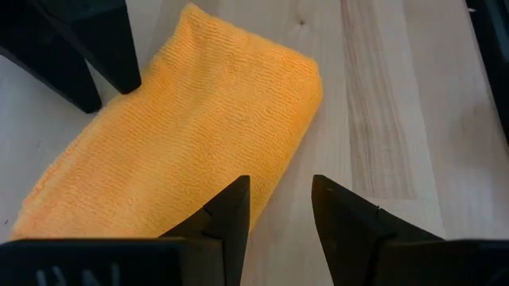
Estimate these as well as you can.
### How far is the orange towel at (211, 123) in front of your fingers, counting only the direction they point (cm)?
4.2 centimetres.

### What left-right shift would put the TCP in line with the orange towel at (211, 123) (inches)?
Left by 1.4 inches.

